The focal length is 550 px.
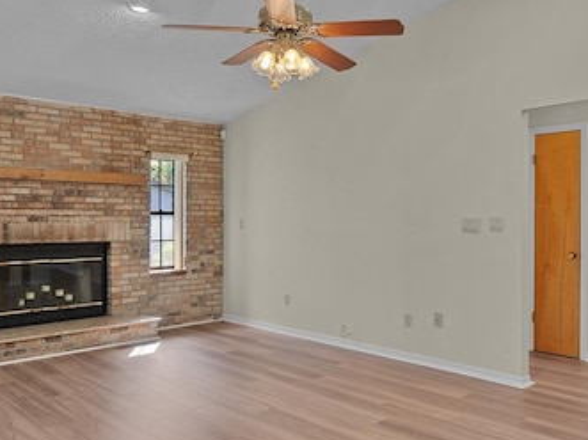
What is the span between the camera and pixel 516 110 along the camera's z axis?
4420 mm

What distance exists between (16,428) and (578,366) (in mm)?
4648

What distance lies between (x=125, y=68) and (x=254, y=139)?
6.60 ft

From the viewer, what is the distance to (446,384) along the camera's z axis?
4482mm

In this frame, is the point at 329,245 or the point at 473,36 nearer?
the point at 473,36

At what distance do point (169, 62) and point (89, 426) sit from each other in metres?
3.28

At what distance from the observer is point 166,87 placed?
19.5 feet

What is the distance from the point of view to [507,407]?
3.91m

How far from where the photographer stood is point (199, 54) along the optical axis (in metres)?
5.20

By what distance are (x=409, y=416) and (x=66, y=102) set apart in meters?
4.81

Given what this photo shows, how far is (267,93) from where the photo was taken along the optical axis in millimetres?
6470

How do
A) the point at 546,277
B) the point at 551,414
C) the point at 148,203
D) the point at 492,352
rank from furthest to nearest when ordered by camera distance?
1. the point at 148,203
2. the point at 546,277
3. the point at 492,352
4. the point at 551,414

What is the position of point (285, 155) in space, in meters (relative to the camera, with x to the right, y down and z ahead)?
(-0.09, -0.76, 6.57)

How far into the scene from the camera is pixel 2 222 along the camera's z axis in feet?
18.8

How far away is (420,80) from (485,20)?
0.77 meters

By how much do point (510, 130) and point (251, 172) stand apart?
3490mm

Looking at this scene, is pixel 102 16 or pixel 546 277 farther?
pixel 546 277

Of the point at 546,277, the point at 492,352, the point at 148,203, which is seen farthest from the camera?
the point at 148,203

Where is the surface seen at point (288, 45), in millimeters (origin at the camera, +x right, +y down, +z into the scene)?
(-21, -878, 2816)

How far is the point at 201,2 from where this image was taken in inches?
168

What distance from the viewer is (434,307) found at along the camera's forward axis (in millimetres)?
5013

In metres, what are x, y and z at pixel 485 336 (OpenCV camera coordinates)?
(1.64, 0.99, 4.61)
